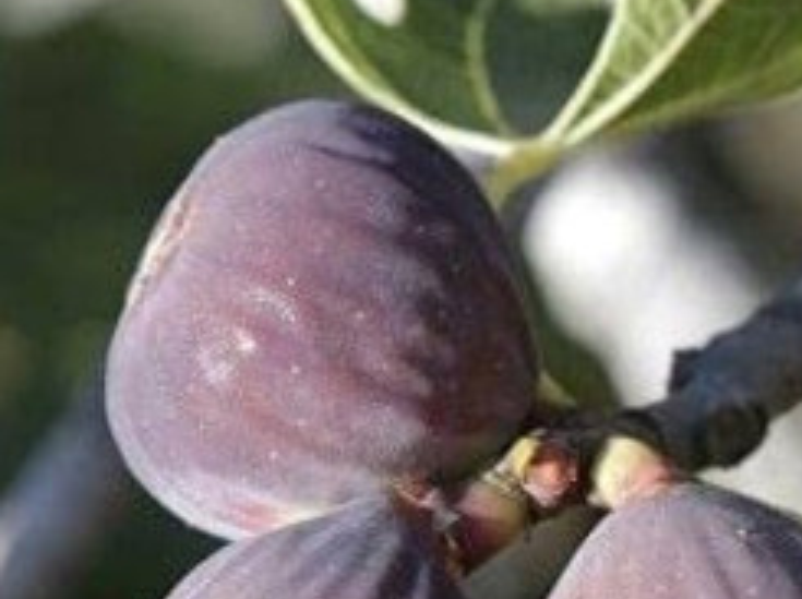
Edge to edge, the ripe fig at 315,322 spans 49mm.
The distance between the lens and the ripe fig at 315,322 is 622mm.
